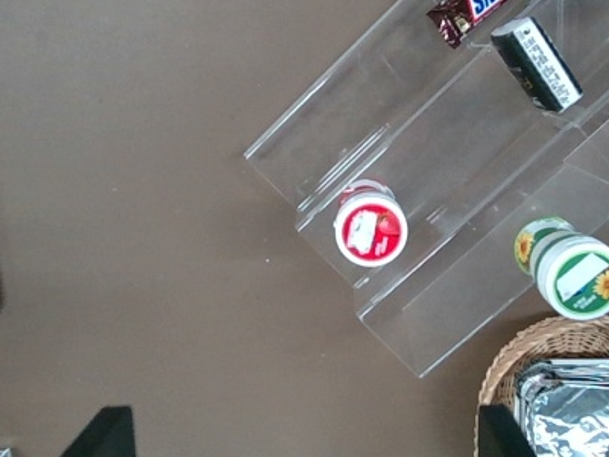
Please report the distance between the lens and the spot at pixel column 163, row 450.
68 cm.

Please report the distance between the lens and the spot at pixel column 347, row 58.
55 cm.

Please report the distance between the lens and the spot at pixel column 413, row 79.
56 cm.

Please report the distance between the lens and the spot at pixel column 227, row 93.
57 cm.

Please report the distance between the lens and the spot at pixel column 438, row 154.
58 cm.

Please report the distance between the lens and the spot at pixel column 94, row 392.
68 cm.

